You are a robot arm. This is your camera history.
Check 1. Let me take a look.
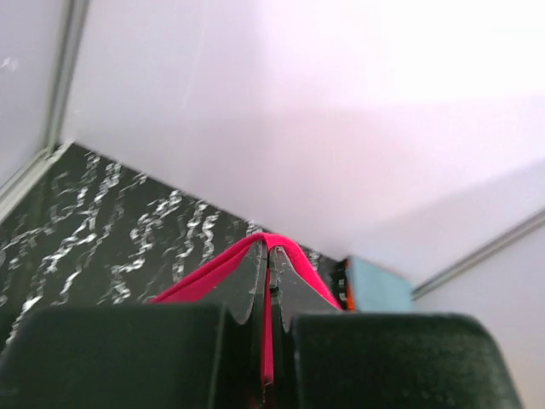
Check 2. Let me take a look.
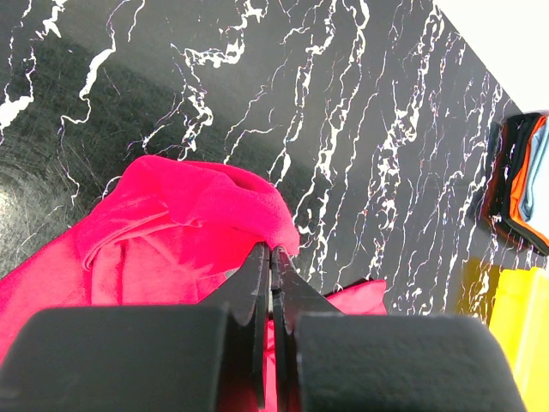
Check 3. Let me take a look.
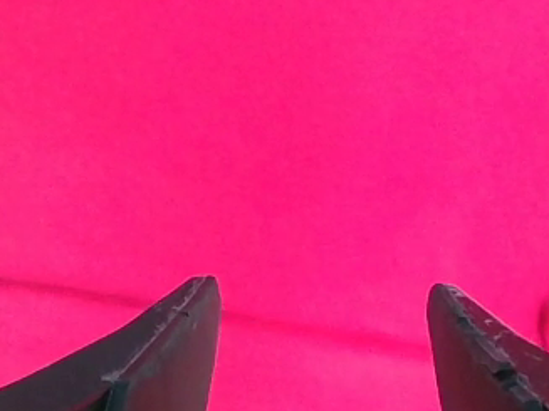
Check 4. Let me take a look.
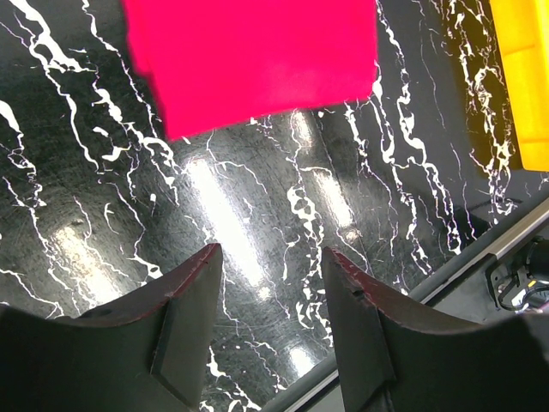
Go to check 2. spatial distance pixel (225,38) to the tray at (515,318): 26.1 in
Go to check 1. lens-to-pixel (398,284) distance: 42.3 in
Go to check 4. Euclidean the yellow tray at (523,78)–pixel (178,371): 21.3 in
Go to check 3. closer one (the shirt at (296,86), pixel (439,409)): the shirt at (296,86)
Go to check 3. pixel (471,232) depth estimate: 14.3 in
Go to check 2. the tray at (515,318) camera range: 23.6 in
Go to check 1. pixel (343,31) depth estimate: 23.8 in
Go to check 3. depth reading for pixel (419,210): 13.6 in
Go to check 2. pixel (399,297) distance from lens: 19.1 in
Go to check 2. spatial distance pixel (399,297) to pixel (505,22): 17.2 in
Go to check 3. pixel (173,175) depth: 11.5 in
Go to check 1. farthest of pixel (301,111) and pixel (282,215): pixel (282,215)
